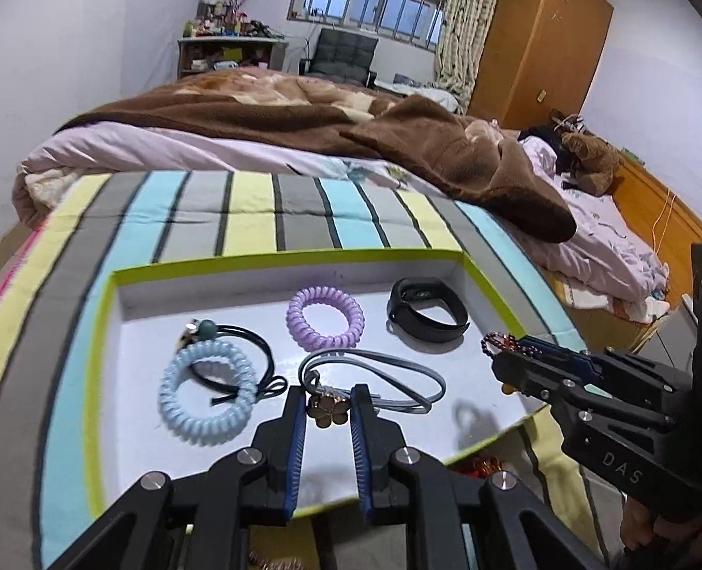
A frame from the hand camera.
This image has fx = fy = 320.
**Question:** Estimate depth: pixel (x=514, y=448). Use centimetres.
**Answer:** 18

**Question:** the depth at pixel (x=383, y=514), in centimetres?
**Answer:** 6

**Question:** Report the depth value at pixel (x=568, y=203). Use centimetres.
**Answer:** 78

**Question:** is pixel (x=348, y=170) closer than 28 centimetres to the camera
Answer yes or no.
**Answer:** No.

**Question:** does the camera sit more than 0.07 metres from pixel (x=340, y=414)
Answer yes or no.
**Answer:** Yes.

